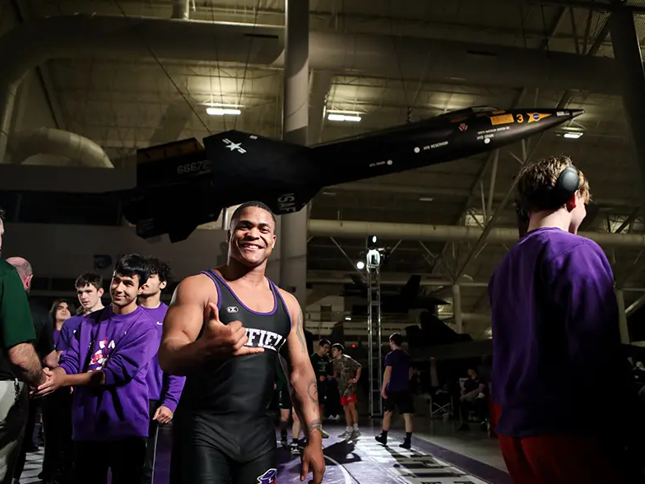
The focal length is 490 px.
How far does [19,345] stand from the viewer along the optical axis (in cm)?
207

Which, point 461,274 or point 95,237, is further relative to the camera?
point 461,274

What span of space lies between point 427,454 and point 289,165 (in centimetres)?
579

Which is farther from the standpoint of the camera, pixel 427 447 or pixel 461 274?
pixel 461 274

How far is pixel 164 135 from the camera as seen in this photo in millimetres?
17226

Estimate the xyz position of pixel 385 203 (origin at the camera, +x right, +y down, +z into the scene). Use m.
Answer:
(2.78, -1.70, 21.67)

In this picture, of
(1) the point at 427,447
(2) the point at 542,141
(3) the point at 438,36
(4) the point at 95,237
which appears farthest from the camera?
(2) the point at 542,141

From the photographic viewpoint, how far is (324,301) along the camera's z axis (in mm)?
23799

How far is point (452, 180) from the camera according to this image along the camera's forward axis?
66.1ft

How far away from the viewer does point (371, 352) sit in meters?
9.17

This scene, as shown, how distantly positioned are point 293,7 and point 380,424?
31.1 feet

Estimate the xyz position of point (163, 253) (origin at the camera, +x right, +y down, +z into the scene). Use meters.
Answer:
(-3.72, 0.28, 11.25)

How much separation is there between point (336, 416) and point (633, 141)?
31.5 feet

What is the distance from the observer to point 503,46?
12.4m

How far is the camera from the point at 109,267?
1128 cm

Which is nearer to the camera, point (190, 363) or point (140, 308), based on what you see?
point (190, 363)

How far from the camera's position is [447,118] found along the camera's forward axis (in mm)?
10579

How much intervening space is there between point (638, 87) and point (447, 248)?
40.0ft

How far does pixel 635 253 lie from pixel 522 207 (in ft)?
82.8

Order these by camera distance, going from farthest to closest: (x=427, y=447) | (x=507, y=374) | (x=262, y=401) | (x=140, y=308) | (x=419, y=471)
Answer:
(x=427, y=447) > (x=419, y=471) > (x=140, y=308) > (x=262, y=401) > (x=507, y=374)

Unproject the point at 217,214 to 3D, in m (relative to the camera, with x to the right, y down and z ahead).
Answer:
(-2.28, -0.60, 10.47)

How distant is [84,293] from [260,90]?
44.2 feet

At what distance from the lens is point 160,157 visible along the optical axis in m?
10.2
